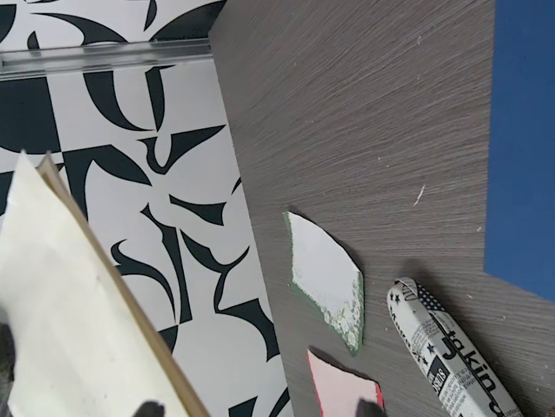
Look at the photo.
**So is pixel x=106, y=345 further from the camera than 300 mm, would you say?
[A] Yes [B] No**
B

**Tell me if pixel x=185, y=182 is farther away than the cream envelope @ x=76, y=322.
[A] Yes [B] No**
A

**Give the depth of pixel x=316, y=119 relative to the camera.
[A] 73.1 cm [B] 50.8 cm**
B

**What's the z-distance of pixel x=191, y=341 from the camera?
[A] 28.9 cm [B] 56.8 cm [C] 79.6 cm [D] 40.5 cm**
C

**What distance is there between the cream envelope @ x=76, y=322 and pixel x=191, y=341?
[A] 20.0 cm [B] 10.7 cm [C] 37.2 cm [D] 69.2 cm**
D

